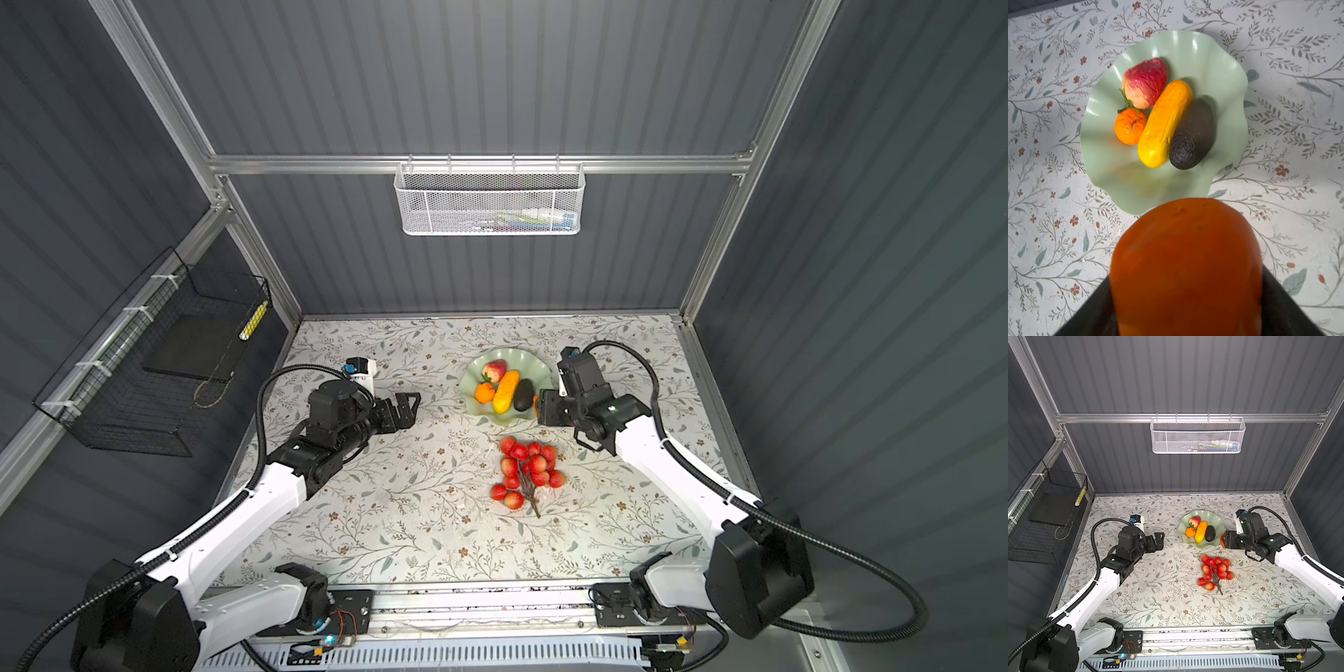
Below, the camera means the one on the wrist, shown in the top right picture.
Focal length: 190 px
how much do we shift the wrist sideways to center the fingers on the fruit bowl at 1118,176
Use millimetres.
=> 96 mm left.
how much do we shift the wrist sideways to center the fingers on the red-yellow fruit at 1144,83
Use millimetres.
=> 58 mm left.
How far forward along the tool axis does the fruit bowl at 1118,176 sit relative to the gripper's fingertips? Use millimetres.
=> The fruit bowl at 1118,176 is 159 mm ahead.
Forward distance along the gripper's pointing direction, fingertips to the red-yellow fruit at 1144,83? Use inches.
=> About 7.8 in along the axis.
